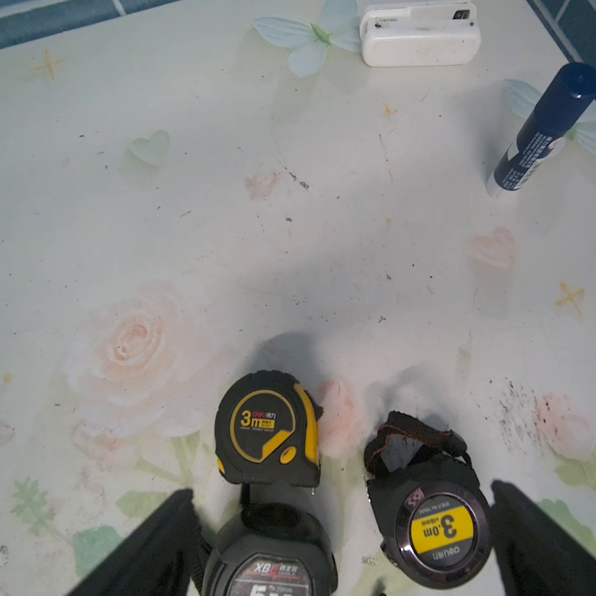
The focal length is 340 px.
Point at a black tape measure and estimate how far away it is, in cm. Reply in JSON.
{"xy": [427, 501], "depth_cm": 17.8}
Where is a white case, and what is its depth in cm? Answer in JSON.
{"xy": [411, 34], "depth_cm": 29.5}
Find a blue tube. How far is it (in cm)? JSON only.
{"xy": [573, 90], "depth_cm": 19.5}
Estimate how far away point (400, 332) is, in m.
0.25
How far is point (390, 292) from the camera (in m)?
0.26
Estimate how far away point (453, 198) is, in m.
0.28
